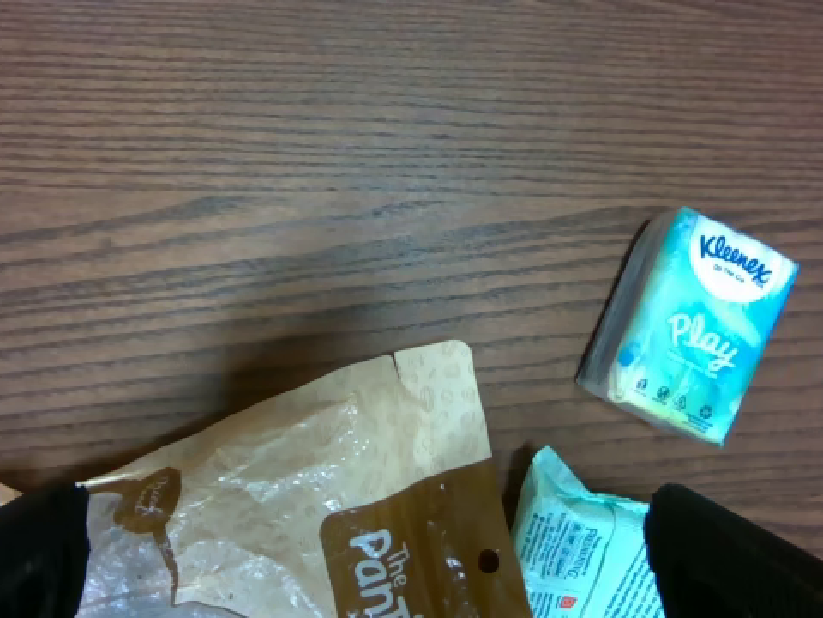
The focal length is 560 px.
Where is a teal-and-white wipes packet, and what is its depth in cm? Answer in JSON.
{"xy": [707, 282], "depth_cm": 19.5}
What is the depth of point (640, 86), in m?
0.223
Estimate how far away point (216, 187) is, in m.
0.211
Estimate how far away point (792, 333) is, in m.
0.227
